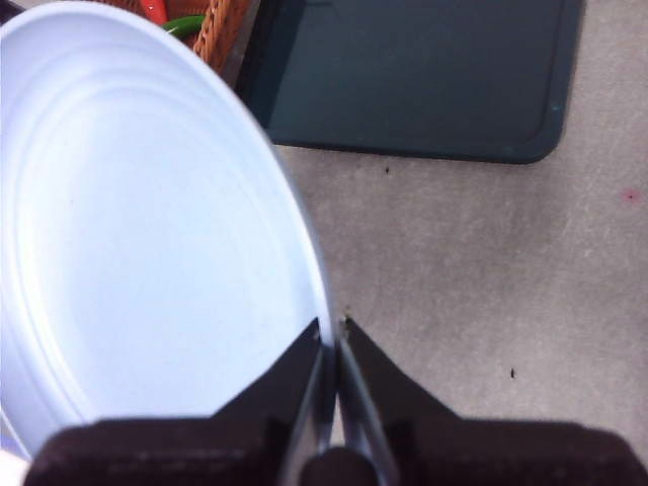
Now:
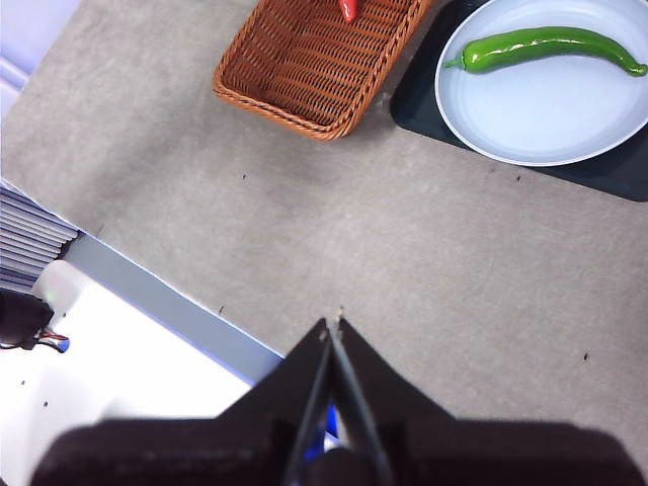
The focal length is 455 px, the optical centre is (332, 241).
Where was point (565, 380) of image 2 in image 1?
[495, 410]
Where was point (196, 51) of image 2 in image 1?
hidden
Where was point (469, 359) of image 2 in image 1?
hidden
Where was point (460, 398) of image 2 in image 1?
hidden
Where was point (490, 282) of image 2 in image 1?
[382, 306]
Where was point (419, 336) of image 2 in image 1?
hidden
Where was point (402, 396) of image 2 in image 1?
on the gripper
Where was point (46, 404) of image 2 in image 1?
out of view
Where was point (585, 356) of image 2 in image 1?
[512, 373]
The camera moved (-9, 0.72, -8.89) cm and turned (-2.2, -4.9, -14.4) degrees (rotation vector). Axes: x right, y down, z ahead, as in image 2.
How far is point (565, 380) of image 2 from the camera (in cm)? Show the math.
Match in image 1: (495, 410)
Lens distortion: small
Corrected for the turn = (495, 410) rotated by (2.2, 4.9, 14.4) degrees = (491, 436)
Shift in x = 491 - 565 = -74 px
Pixels from centre = 491 - 332 = 159 px
Depth = (focal length · move right - pixels from centre · move ahead) / shift = (455 · (-9) - 159 · (-8.89)) / (-74) = (-4095 - (-1413.51)) / (-74) = -2681.49 / (-74) = 36.2 cm
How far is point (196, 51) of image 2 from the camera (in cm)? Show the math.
Match in image 1: hidden, so can't triangulate
Estimated depth ≈ 63.4 cm
